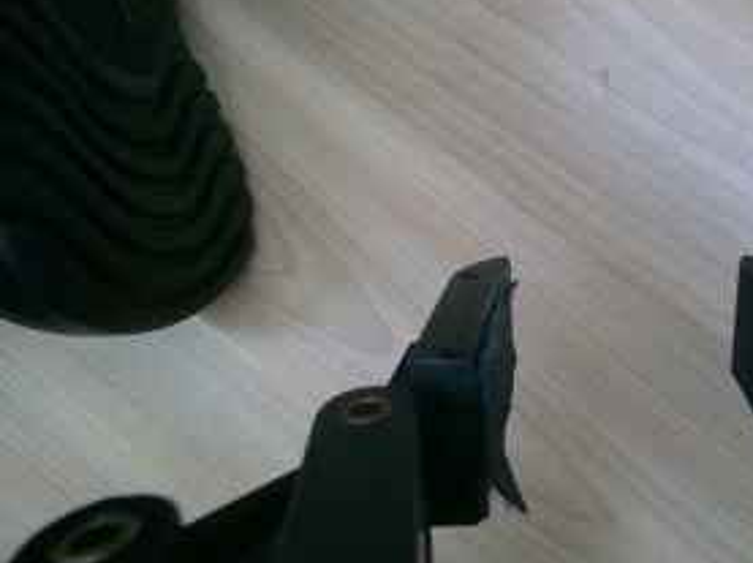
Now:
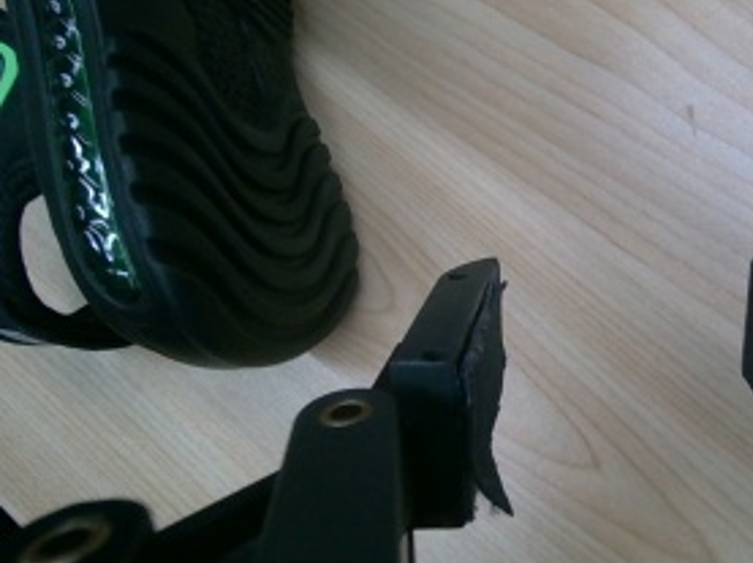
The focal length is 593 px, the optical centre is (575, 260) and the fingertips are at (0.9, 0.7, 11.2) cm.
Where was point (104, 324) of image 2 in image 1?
out of view
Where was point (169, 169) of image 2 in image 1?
[10, 120]
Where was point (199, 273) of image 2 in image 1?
[50, 235]
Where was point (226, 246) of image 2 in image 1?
[85, 204]
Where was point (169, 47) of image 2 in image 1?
out of view
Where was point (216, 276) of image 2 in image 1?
[72, 237]
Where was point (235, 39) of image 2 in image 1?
out of view
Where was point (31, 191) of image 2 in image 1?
out of view
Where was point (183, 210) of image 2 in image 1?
[28, 167]
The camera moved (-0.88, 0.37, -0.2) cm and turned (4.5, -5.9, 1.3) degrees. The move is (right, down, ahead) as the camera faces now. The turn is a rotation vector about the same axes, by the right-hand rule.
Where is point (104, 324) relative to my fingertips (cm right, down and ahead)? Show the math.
In image 1: out of view, so can't triangulate
Depth ≈ 15.9 cm
Right of the camera ≈ -12.8 cm
Down from the camera ≈ 1.7 cm
Offset = (right, down, depth) - fingertips = (-12.8, 1.7, 15.9) - (0.9, 0.7, 11.2) = (-13.7, 1.0, 4.7) cm
Between the fingers? no
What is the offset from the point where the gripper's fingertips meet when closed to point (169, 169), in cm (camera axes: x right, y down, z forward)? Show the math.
In image 1: (10, 120)
Lens distortion: small
Without the rotation = (10, 120) rotated by (-4.5, 5.9, -1.3) degrees = (121, 189)
Disparity in x = 121 - 169 = -48 px
Pixels from centre = 121 - 575 = -454 px
Depth = (focal length × move right - pixels from centre × move ahead) / disparity = (593 × (-0.88) - (-454) × (-0.2)) / (-48) = (-521.84 - 90.8) / (-48) = -612.64 / (-48) = 12.8 cm
Right of the camera = (x - centre x) × depth / focal length = (169 - 575) × 12.8 / 593 = -8.8 cm
Down from the camera = (y - centre y) × depth / focal length = (169 - 260) × 12.8 / 593 = -2.0 cm
Offset = (right, down, depth) - fingertips = (-8.8, -2.0, 12.8) - (0.9, 0.7, 11.2) = (-9.7, -2.7, 1.6) cm
Between the fingers? no
